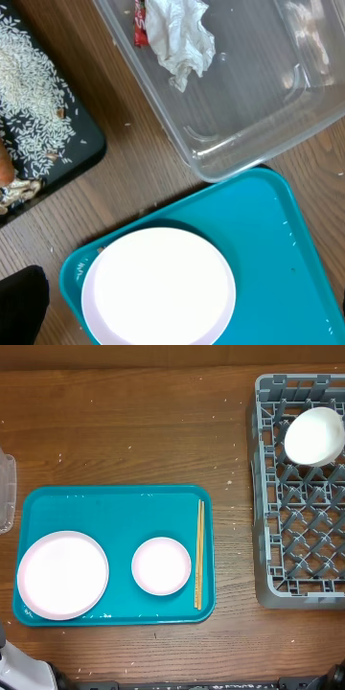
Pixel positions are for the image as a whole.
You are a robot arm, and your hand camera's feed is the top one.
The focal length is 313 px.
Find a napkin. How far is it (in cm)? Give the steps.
Pixel: (182, 39)
Endpoints: (153, 48), (213, 37)
Size in pixels = √((213 − 153)² + (48 − 37)²) = 61 px
Actual size ≈ 5.9 cm
Distance = focal length × actual size / size in pixels = 313 × 5.9 / 61 = 30.3 cm
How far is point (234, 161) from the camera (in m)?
0.366
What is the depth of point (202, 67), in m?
0.309
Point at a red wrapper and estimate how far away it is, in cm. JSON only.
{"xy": [141, 24], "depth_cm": 30.9}
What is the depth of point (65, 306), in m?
0.376
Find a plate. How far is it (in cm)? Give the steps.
Pixel: (159, 289)
Endpoints: (83, 286), (235, 286)
Size in pixels = 235 − 83 = 152 px
Actual size ≈ 18.1 cm
Distance = focal length × actual size / size in pixels = 313 × 18.1 / 152 = 37.3 cm
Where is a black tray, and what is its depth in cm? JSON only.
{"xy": [67, 163], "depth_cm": 34.6}
